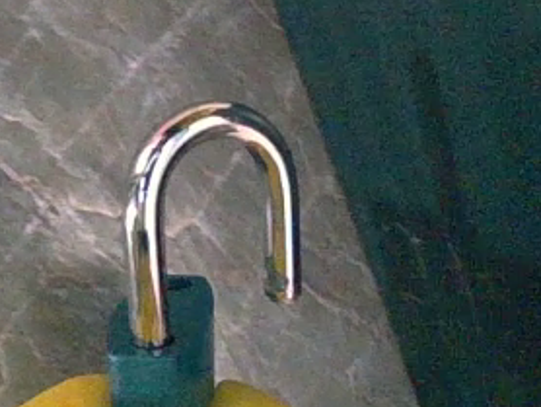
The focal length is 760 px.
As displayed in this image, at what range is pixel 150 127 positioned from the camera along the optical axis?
0.12 m

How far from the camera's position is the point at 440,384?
12.4 cm

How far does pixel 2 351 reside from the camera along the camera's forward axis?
0.11m

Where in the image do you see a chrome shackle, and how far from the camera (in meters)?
(148, 236), 0.080 meters

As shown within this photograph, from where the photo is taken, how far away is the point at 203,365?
0.279 feet

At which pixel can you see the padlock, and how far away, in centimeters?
[164, 353], 8.1 centimeters

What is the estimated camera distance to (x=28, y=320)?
10.8 cm

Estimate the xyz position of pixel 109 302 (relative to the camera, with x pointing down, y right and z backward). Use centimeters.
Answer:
(1.5, -2.4, -11.3)

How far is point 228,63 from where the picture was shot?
0.12 meters

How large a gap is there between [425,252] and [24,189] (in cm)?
5.8

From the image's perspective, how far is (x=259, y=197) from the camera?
0.12 meters

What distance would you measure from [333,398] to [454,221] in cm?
4.2

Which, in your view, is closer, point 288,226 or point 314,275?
point 288,226

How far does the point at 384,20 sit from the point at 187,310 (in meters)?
0.04

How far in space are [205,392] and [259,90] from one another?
5.5 cm

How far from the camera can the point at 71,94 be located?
0.11 m

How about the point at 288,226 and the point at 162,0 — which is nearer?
the point at 288,226

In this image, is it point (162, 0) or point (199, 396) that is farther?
point (162, 0)

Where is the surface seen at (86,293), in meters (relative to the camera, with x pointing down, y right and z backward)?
(0.013, -0.027, -0.111)
